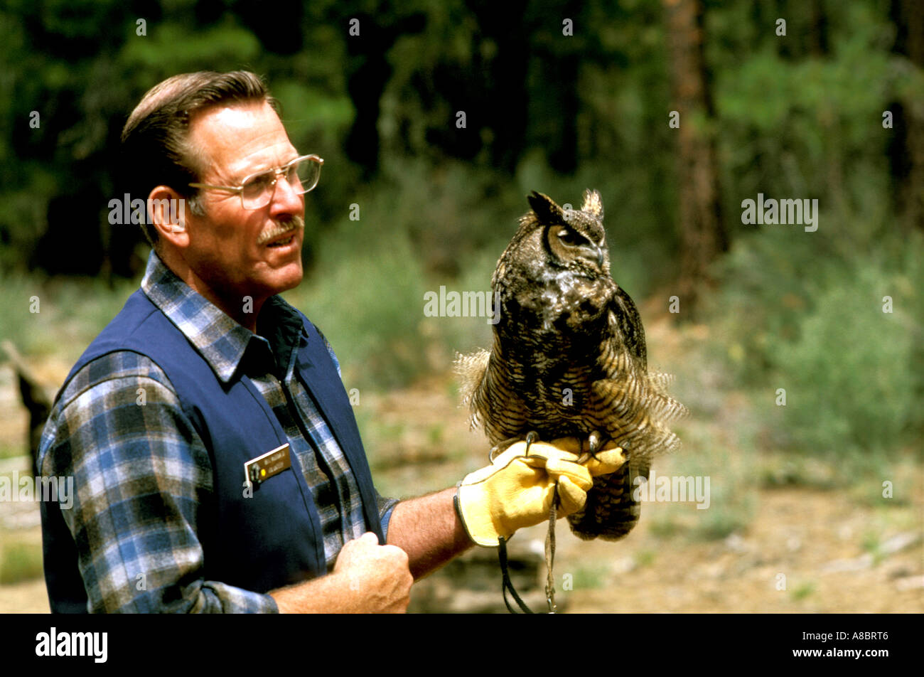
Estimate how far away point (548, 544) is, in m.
2.273
